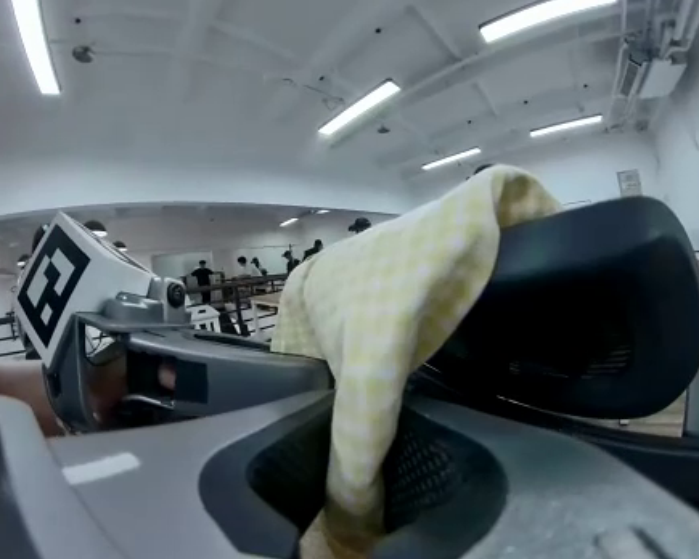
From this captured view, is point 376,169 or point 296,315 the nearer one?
point 296,315

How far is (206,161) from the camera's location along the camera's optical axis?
294.4cm

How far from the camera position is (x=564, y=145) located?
3.136 metres

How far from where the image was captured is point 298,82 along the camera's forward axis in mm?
2197

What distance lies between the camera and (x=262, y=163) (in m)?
3.435

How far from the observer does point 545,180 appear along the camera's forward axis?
3538 mm

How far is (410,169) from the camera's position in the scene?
5.085 metres

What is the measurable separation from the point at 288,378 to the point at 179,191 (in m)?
3.686

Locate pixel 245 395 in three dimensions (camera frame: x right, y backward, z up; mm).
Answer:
(-45, -95, -50)

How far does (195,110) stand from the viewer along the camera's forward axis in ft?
8.371

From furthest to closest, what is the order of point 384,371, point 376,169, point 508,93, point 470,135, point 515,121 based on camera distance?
1. point 376,169
2. point 470,135
3. point 515,121
4. point 508,93
5. point 384,371

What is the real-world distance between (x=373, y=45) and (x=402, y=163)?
9.779 ft

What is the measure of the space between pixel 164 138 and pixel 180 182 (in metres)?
0.668

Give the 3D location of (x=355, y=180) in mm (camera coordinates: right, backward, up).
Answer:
(113, -4492, 1919)

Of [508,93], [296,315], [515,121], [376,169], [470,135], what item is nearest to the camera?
[296,315]

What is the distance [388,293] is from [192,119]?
13.380 feet

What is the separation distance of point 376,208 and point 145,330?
5.016 meters

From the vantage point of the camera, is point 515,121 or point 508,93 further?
point 515,121

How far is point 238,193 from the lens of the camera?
327.2 centimetres

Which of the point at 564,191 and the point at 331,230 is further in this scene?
the point at 331,230

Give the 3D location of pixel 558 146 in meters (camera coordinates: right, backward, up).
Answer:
(3.850, -3.233, 2.453)

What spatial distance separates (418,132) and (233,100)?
303.0cm

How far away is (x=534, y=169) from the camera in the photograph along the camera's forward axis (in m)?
3.645
